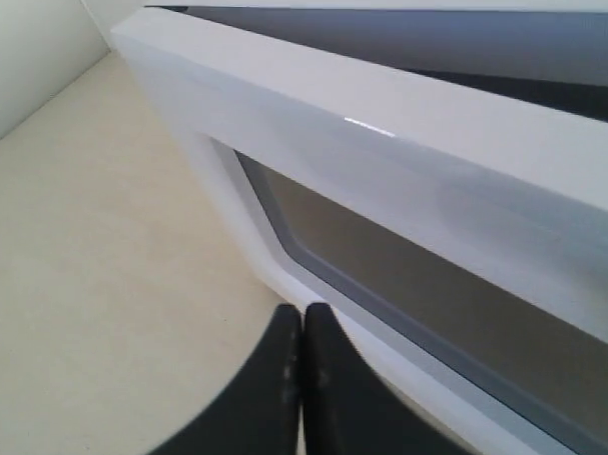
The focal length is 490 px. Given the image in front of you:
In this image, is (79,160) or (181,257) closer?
(181,257)

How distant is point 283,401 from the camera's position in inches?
3.06

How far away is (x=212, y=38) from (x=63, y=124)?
0.634 m

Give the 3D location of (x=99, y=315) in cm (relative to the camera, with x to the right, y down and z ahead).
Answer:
(-19.1, 8.2, 47.0)

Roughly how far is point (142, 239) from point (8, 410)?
0.189 m

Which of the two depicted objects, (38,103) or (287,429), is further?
(38,103)

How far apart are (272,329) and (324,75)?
9.6 cm

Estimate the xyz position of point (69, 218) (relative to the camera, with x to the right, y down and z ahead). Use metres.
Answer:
(-0.275, -0.011, 0.584)

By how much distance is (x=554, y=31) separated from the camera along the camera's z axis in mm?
172

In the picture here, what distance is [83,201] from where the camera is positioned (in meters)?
0.600

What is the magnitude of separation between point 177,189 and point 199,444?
20.53 inches

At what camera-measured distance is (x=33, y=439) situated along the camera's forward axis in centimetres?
40.2

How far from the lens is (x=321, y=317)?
10.9cm

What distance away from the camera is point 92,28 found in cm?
80.7

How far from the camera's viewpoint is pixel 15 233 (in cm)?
59.5

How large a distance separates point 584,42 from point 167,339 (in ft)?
1.227

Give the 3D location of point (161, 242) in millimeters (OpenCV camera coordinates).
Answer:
(-147, 15, 512)

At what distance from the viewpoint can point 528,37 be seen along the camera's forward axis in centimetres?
17.9

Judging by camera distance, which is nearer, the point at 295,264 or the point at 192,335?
the point at 295,264

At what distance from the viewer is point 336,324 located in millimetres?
103

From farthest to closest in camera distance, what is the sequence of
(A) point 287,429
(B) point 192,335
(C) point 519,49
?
(B) point 192,335 > (C) point 519,49 > (A) point 287,429

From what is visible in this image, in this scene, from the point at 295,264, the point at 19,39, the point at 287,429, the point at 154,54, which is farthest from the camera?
the point at 19,39

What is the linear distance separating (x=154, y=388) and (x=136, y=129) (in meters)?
0.397
